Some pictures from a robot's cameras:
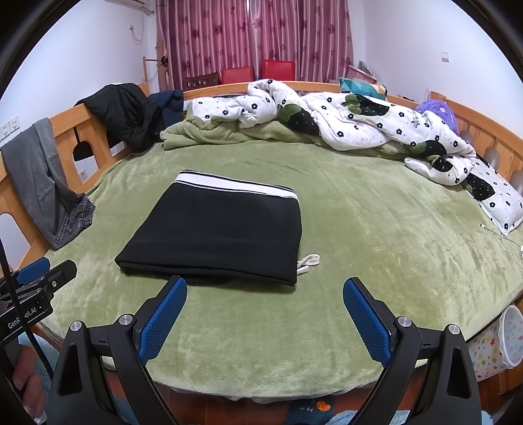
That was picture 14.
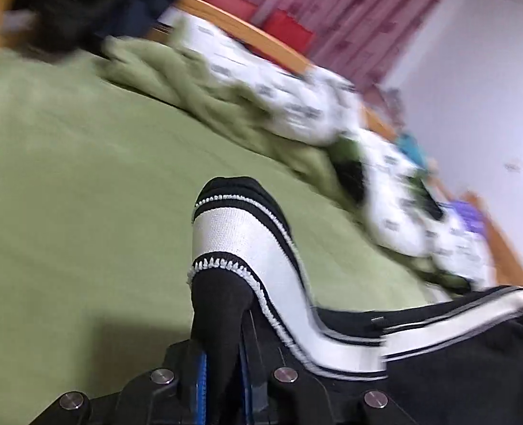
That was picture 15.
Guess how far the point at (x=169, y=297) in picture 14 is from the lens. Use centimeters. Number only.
9.0
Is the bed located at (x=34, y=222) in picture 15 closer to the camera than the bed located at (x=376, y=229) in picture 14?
yes
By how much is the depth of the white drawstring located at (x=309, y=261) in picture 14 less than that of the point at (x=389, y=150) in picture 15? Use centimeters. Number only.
53.6
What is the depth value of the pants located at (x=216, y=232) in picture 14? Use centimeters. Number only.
36.6
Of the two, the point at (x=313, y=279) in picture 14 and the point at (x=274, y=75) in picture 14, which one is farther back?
point at (x=274, y=75) in picture 14
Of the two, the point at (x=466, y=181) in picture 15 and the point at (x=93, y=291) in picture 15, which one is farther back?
point at (x=466, y=181) in picture 15
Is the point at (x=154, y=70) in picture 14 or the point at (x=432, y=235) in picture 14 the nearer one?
point at (x=432, y=235) in picture 14
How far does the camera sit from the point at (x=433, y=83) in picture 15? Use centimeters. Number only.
205.0
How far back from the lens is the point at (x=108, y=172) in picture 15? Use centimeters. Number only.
36.8
